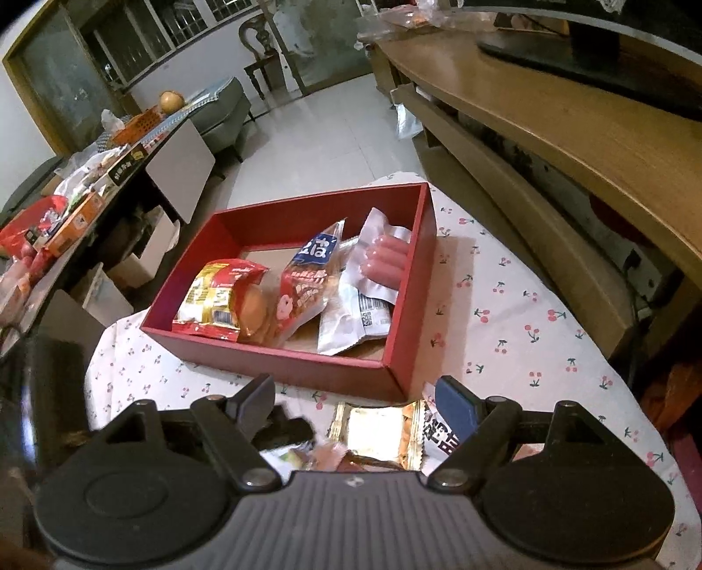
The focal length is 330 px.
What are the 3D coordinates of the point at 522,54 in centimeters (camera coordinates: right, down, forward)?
(24.9, -36.9, 32.8)

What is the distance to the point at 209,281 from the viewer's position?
299mm

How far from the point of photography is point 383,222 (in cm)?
31.2

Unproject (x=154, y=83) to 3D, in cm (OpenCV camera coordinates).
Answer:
(-232.4, -256.0, 260.7)

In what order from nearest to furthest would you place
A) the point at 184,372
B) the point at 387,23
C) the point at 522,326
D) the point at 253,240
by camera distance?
the point at 522,326 < the point at 184,372 < the point at 253,240 < the point at 387,23

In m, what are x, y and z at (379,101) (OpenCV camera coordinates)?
(0.136, -1.094, 1.514)

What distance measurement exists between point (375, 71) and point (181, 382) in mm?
1441

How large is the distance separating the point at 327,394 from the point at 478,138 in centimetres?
36.7

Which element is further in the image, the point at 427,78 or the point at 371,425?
the point at 427,78

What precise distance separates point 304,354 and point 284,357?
1.8 centimetres

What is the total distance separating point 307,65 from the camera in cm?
207.7

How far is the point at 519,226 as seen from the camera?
31.3 cm

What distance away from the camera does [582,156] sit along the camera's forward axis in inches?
6.77

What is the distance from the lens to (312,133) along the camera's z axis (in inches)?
58.08

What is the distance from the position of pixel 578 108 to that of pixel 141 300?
1.026 metres

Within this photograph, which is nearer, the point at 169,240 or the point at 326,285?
the point at 326,285

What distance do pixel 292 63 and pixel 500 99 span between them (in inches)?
101.54

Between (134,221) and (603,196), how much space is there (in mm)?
1149

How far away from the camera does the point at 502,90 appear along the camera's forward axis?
0.281 meters

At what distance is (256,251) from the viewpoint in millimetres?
426

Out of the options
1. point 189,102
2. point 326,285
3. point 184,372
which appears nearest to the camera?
point 326,285

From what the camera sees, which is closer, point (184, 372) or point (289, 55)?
point (184, 372)

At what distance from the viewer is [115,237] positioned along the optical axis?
78.3 cm
